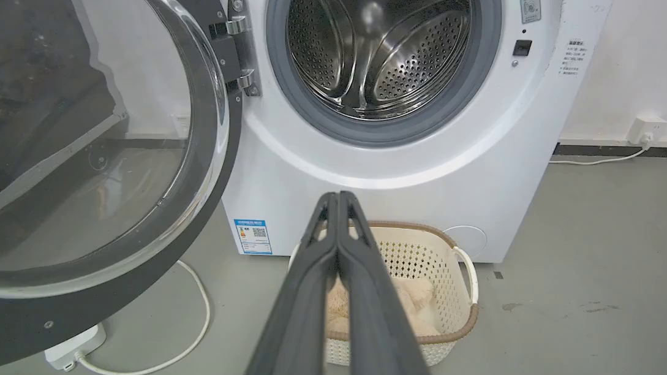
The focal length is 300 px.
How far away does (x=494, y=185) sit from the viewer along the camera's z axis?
54.0cm

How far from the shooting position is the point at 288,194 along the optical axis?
595 mm

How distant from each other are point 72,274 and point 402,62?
0.76m

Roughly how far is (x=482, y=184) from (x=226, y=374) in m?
0.57

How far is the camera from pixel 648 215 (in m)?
0.80

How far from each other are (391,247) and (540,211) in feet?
1.74

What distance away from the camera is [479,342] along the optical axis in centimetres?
56.0

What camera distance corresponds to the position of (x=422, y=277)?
637 mm

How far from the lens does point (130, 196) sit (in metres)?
0.36

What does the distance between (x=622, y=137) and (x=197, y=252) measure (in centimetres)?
146.1

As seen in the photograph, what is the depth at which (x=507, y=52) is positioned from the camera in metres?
0.42

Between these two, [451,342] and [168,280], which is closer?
[451,342]

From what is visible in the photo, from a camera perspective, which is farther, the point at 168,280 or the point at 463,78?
the point at 168,280

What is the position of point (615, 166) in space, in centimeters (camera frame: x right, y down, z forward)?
(100.2, -7.3, 99.6)

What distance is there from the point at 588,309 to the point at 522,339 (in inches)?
7.16

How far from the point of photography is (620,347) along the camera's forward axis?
528 mm

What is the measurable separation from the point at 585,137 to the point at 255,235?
1.18m

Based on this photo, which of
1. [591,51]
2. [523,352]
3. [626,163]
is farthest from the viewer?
[626,163]

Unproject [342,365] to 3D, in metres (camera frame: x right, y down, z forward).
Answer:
(0.016, 0.311, 0.523)

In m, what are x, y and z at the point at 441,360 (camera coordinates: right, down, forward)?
(0.196, 0.315, 0.535)

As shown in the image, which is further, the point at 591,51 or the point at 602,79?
the point at 602,79

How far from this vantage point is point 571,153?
1057mm

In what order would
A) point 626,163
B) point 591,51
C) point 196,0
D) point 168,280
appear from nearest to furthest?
point 196,0, point 591,51, point 168,280, point 626,163
